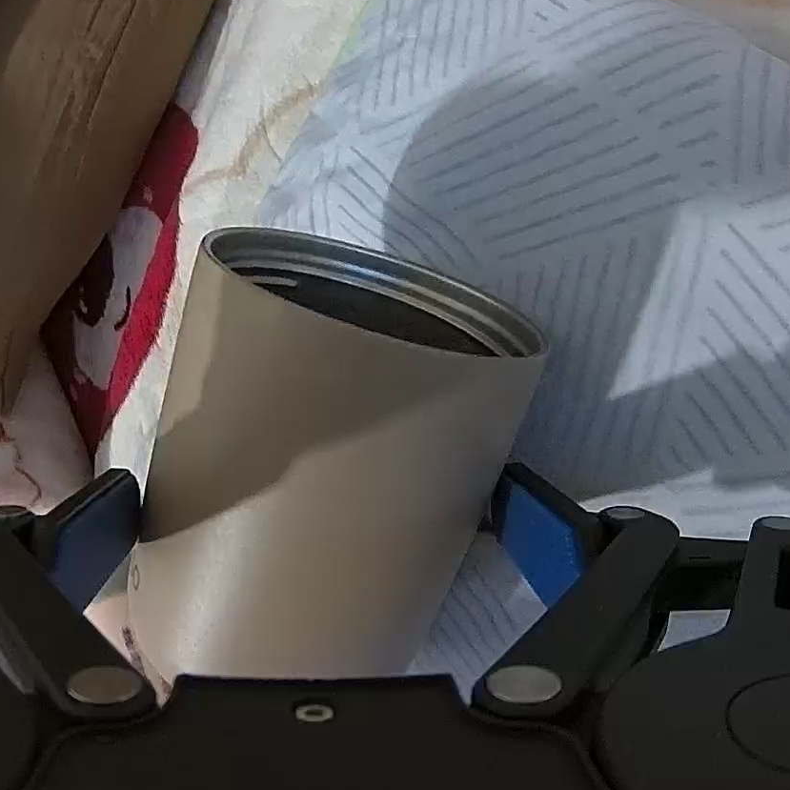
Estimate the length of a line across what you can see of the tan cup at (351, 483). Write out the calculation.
True size ≈ 5.9 cm
Edge pixels: (157, 439), (483, 513)
Size in the image = √((483 − 157)² + (513 − 439)²) = 334 px
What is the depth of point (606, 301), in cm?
14.7
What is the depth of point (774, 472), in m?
0.116
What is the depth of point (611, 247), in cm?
14.6
